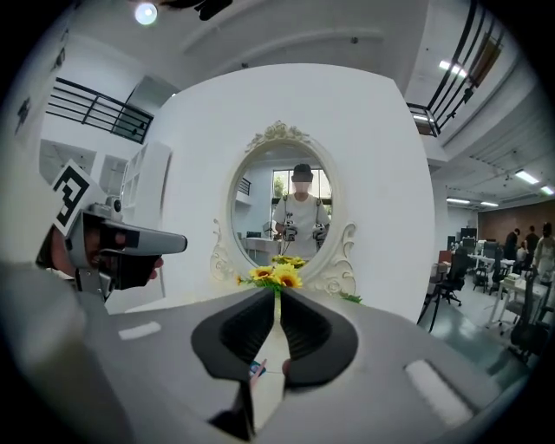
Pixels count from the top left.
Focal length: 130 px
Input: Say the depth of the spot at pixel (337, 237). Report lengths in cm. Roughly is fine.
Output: 43cm.
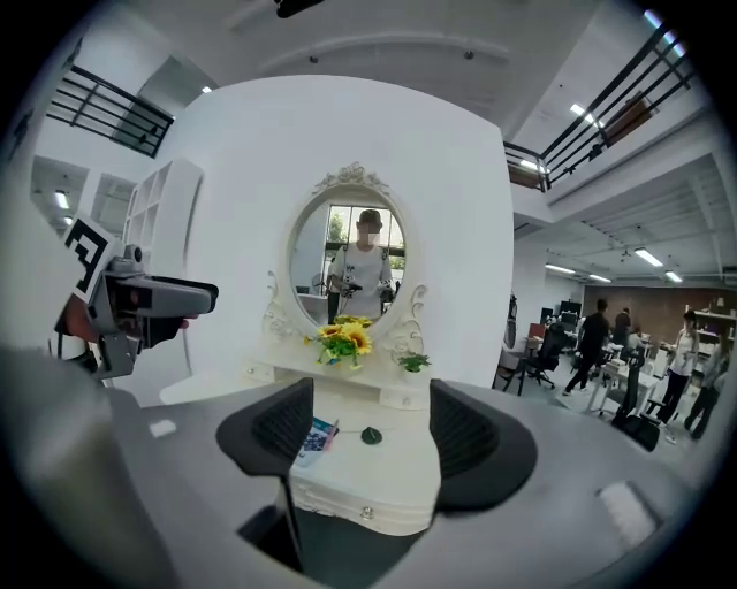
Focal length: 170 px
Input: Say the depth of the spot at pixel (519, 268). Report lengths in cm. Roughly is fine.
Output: 276cm.
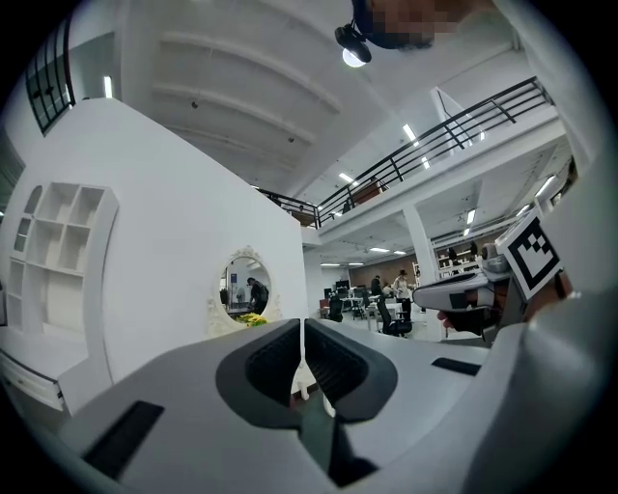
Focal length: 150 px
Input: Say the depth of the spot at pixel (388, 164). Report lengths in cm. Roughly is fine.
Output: 293cm.
